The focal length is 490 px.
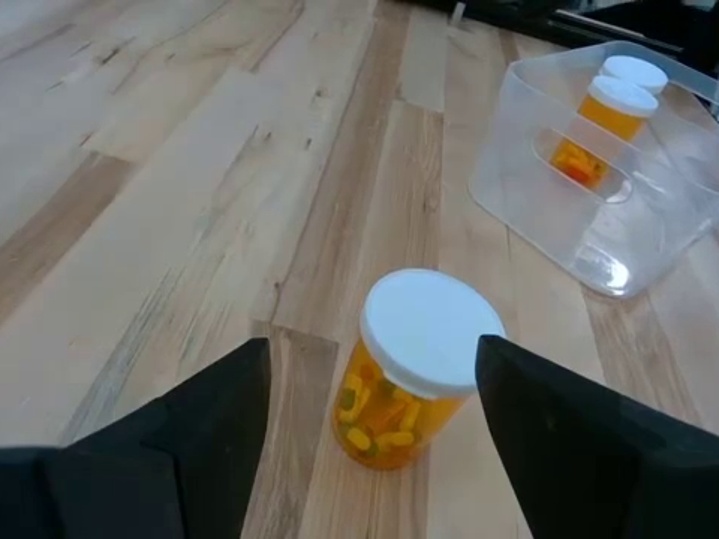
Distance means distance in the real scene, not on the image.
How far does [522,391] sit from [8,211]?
252mm

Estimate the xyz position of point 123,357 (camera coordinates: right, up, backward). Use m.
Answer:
(-0.097, -0.036, -0.193)

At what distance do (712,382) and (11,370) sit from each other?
336 mm

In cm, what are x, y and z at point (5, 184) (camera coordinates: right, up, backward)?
(-18.3, 4.4, -24.0)

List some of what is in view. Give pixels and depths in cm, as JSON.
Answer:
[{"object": "standing pill bottle", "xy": [409, 376], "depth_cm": 14.2}]

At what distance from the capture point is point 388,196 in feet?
1.028

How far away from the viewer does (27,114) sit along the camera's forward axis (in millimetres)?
282

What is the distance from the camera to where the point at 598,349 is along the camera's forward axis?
0.264 meters

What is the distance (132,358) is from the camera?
0.634ft

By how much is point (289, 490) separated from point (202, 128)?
23.8cm

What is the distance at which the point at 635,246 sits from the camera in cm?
27.1

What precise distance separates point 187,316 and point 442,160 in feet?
0.740

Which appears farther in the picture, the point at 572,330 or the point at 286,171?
the point at 286,171

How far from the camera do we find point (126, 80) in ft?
1.098

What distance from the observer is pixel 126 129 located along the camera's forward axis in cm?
29.5

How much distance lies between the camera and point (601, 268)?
289 millimetres

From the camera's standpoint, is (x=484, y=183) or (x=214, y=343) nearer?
(x=214, y=343)

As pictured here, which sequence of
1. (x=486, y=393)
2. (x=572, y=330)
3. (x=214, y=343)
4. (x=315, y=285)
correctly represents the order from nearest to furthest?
(x=486, y=393) < (x=214, y=343) < (x=315, y=285) < (x=572, y=330)
